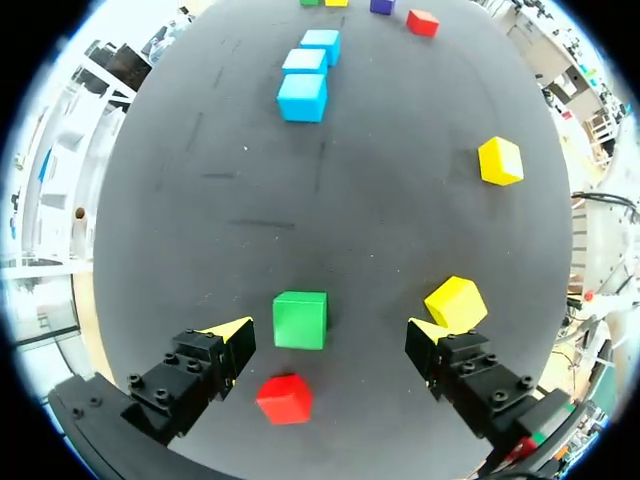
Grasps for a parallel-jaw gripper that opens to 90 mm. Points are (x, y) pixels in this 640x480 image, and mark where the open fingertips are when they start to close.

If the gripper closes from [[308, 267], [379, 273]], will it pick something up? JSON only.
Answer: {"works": false, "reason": "misses"}

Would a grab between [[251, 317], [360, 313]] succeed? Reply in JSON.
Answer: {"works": true}

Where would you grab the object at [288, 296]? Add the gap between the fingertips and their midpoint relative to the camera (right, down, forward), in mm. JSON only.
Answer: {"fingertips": [[266, 312], [342, 316]], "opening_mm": 53, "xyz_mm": [-18, 48, 136]}

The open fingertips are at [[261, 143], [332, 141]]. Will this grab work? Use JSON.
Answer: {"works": false, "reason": "misses"}

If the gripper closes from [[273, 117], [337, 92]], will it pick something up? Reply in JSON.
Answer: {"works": true}

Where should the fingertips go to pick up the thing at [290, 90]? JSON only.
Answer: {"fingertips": [[274, 103], [338, 105]]}

